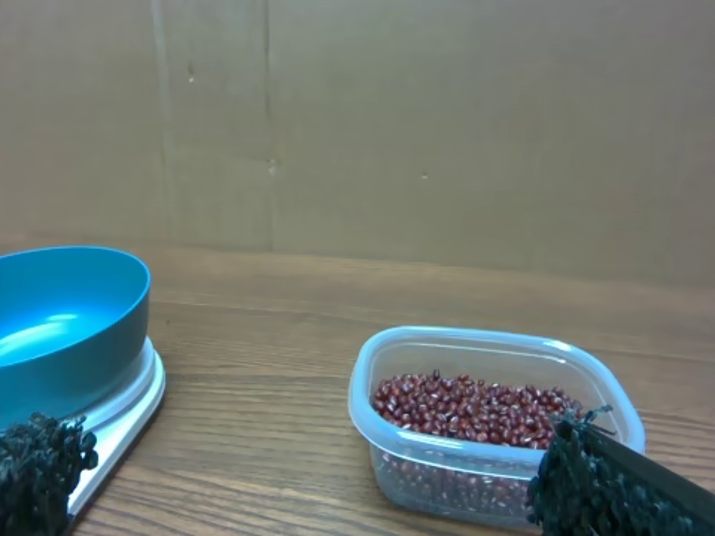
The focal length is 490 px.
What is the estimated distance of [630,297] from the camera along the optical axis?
1.885ft

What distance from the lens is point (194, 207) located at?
643mm

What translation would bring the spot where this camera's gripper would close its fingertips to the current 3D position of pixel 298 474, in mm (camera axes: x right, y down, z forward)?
(-31, 102, 223)

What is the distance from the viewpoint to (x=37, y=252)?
1.222 ft

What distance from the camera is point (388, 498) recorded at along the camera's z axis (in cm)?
29.6

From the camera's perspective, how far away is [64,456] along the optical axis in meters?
0.085

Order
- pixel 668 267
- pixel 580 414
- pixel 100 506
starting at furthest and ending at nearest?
pixel 668 267
pixel 580 414
pixel 100 506

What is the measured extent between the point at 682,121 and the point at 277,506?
554 millimetres

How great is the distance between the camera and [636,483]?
0.243 ft

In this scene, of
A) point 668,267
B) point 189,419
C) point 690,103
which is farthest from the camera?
point 668,267

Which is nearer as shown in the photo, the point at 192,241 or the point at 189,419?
the point at 189,419

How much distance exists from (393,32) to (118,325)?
0.428 meters

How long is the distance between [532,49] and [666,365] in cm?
33.9

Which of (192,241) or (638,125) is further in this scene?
(192,241)

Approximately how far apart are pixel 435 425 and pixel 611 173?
0.417 meters

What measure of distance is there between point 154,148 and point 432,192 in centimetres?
36.5

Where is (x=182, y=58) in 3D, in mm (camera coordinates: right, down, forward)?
(-212, -254, 566)

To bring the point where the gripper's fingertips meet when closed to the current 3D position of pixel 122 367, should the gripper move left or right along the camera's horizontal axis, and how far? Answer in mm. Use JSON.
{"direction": "left", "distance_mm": 146}

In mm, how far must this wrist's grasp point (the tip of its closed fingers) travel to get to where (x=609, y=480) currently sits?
51

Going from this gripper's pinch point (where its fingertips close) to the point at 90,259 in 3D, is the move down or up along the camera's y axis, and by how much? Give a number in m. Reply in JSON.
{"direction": "up", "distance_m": 0.041}

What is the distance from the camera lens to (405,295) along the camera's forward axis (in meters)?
0.553

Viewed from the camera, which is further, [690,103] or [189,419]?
[690,103]

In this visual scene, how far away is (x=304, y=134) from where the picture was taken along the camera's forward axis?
0.589 m

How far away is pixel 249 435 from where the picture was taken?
34.5cm

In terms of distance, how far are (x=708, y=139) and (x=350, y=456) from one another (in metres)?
0.508

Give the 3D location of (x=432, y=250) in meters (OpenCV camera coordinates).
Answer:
(0.095, -0.022, 0.631)

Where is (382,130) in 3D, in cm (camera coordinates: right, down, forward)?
(2.8, -16.4, 57.7)
